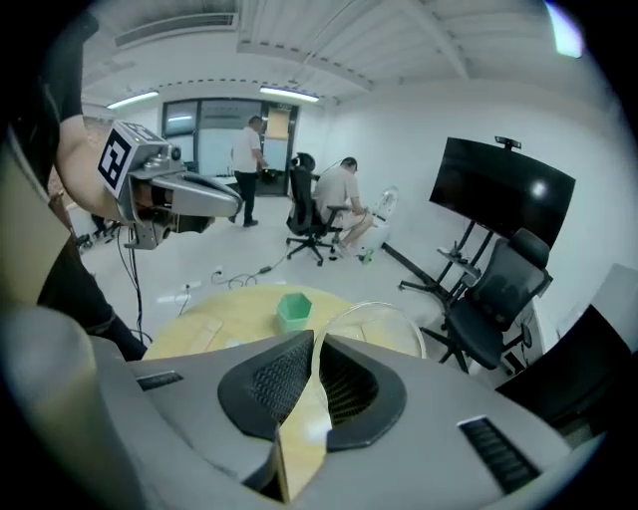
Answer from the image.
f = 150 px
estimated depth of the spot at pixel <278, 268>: 2.23 meters
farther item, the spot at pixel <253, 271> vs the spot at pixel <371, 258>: the spot at pixel <371, 258>
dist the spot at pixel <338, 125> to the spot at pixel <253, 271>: 5.75 meters
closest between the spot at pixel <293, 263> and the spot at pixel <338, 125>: the spot at pixel <293, 263>
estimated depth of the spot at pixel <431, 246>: 2.47 meters
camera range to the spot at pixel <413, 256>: 2.84 meters
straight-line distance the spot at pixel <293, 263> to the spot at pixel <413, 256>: 2.49 meters
